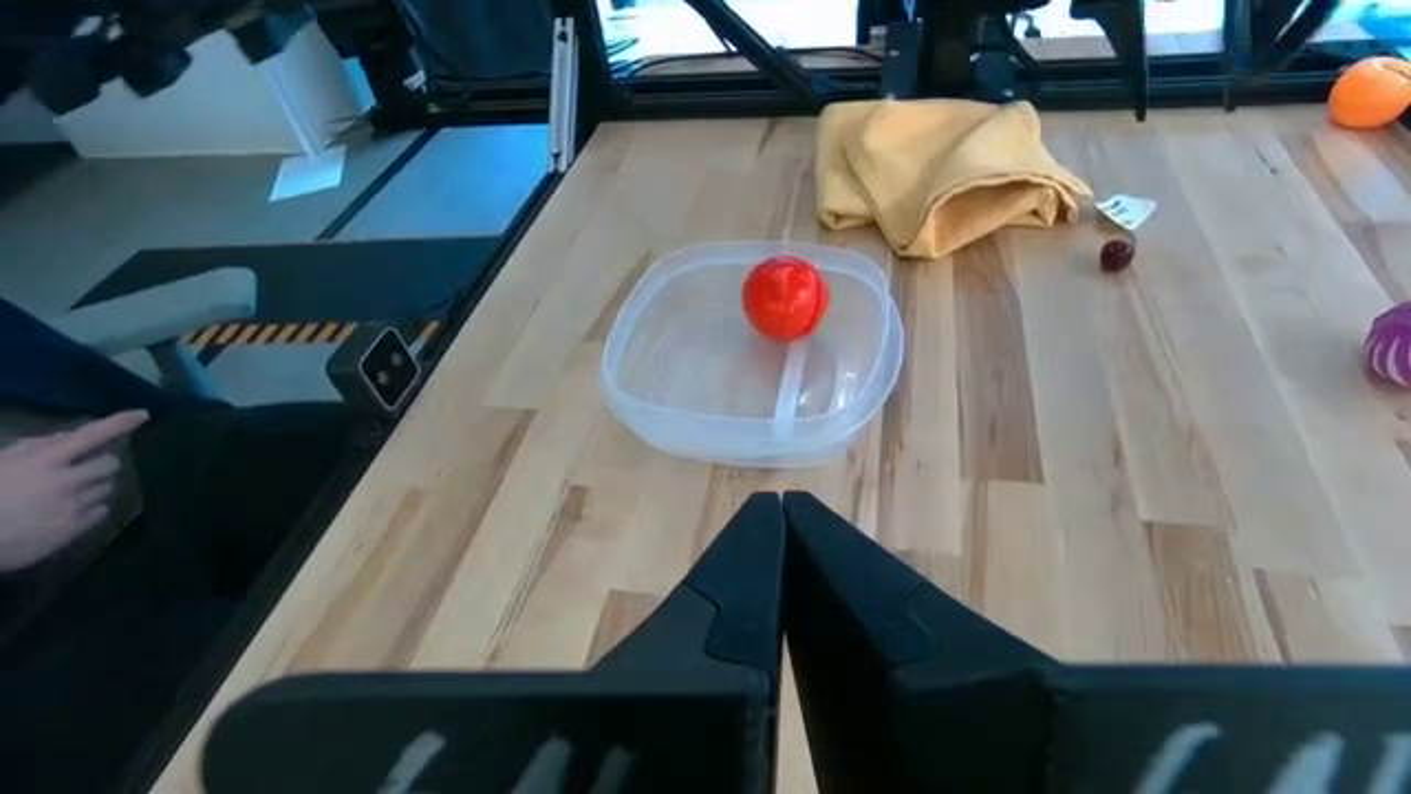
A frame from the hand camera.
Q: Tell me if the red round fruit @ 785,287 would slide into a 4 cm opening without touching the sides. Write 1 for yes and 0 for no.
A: 0
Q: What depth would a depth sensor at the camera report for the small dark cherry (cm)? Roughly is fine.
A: 51
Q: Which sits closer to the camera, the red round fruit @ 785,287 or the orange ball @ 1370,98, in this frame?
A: red round fruit
